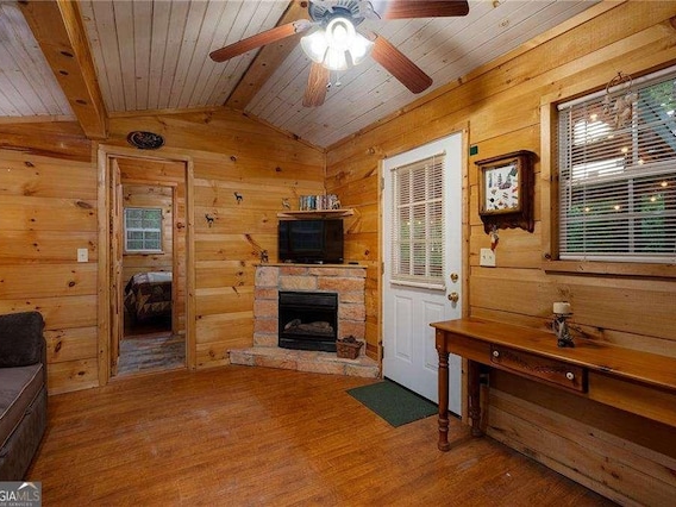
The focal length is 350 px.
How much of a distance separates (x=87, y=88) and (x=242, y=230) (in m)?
1.94

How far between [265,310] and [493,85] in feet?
9.94

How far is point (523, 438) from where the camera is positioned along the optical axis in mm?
2133

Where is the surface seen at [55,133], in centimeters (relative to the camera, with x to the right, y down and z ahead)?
(-247, -105, 313)

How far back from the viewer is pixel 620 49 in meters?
1.69

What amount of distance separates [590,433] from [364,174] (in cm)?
274

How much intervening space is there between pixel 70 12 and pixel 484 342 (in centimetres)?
266

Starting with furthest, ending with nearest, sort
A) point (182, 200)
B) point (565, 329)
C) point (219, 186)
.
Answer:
point (182, 200) → point (219, 186) → point (565, 329)

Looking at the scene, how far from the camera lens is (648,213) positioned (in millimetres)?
1618

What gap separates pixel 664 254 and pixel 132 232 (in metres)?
7.05

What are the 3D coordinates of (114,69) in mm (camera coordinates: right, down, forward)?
(-1606, -1327, 2572)

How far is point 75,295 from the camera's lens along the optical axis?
321 cm

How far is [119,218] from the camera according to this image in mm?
3817

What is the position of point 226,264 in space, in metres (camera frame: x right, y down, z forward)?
(-1.21, 0.12, 3.87)

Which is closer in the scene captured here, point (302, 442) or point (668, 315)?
point (668, 315)

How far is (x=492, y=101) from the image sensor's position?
2326 millimetres

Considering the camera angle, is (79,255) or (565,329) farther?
(79,255)

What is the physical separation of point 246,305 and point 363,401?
1.76 metres

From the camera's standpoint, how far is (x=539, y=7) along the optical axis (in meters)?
1.88

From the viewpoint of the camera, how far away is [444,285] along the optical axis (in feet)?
8.85

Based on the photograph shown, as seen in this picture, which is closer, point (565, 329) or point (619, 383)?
point (619, 383)

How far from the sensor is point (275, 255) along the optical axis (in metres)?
4.13

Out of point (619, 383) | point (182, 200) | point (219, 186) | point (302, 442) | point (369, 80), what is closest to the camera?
point (619, 383)
